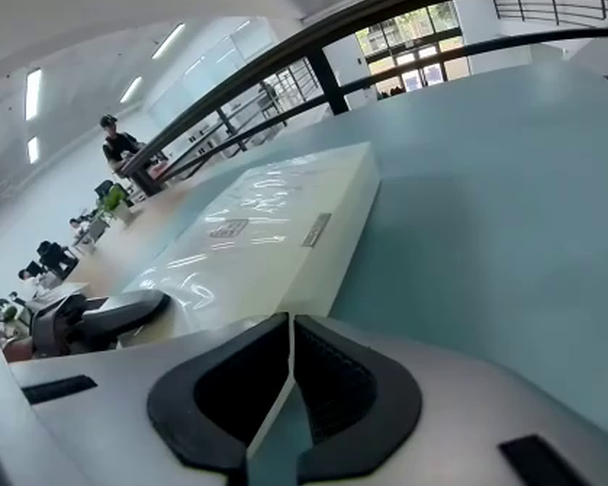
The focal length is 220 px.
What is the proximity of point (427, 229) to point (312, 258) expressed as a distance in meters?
0.12

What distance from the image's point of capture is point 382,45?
4.33m

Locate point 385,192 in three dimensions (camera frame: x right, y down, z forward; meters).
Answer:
(0.101, -0.061, 0.258)

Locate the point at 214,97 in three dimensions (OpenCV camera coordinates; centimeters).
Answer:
(-35.1, -55.7, 69.3)

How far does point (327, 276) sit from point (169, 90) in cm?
637.5

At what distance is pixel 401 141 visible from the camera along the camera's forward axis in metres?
0.32

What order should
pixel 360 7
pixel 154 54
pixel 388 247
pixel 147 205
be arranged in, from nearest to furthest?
pixel 388 247
pixel 360 7
pixel 147 205
pixel 154 54

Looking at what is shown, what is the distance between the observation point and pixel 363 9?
38.1 cm

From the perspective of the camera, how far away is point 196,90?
13.397 feet

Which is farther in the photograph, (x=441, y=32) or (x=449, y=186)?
(x=441, y=32)

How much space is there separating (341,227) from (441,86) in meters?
0.50

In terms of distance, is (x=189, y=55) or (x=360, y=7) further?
(x=189, y=55)

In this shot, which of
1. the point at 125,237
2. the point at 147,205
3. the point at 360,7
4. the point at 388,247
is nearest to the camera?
the point at 388,247

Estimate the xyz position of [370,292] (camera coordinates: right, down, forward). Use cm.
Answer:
(5.7, 4.3, 18.5)

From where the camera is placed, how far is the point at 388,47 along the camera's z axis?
4.32 m

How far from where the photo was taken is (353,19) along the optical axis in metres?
0.41

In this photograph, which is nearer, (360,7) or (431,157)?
(431,157)

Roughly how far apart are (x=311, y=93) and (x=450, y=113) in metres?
4.98

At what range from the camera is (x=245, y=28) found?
3.26m

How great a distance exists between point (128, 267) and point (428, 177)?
0.70 metres

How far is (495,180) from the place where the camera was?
18.8 centimetres

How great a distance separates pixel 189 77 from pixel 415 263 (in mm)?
6090

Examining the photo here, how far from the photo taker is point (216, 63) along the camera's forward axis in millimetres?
3747
